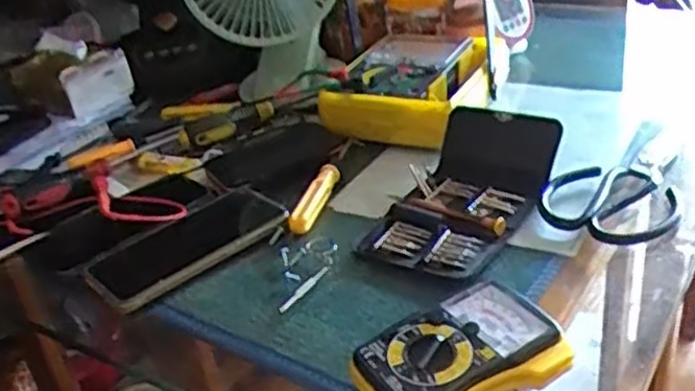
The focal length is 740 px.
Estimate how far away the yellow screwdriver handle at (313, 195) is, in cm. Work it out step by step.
Edge pixels: (335, 166), (292, 233)
True size ≈ 6.9 cm
Apparent size = sqrt((335 - 292)^2 + (233 - 166)^2) = 80 px
Depth = focal length * true size / apparent size = 740 * 6.9 / 80 = 63.8 cm
